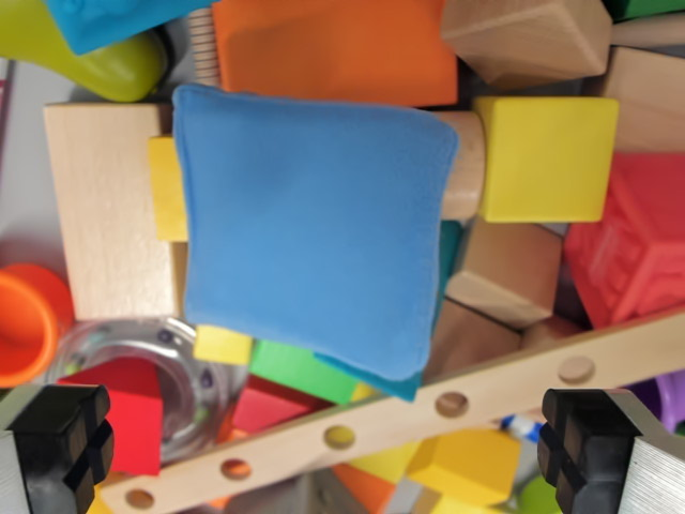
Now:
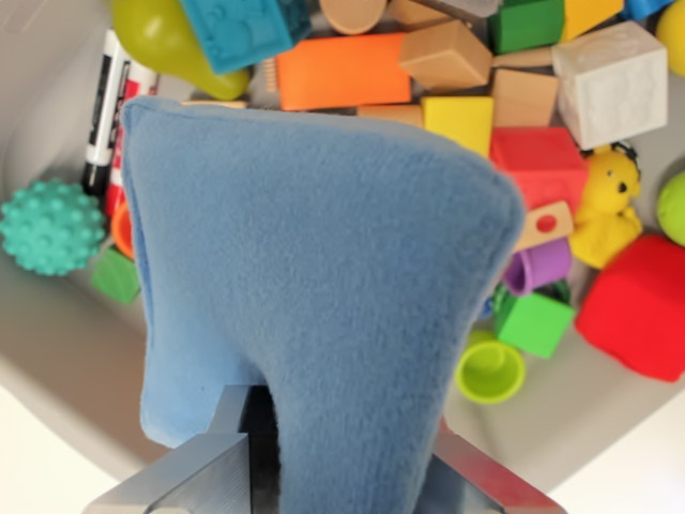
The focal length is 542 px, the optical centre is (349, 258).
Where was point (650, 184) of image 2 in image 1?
out of view
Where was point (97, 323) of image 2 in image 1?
out of view
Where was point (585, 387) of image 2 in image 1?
out of view
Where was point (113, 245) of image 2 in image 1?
out of view
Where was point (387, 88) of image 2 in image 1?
[416, 79]
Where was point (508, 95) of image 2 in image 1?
[635, 97]
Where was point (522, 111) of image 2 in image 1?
[656, 123]
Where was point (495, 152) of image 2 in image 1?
[615, 196]
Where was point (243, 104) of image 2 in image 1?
[157, 109]
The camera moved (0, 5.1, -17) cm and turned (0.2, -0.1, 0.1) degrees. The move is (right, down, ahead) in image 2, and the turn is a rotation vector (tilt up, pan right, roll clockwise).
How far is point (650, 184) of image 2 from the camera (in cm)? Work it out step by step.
Match in image 1: out of view, so can't triangulate
Estimated depth ≈ 42.6 cm
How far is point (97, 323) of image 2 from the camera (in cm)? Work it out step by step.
Match in image 1: out of view, so can't triangulate
Estimated depth ≈ 41.9 cm
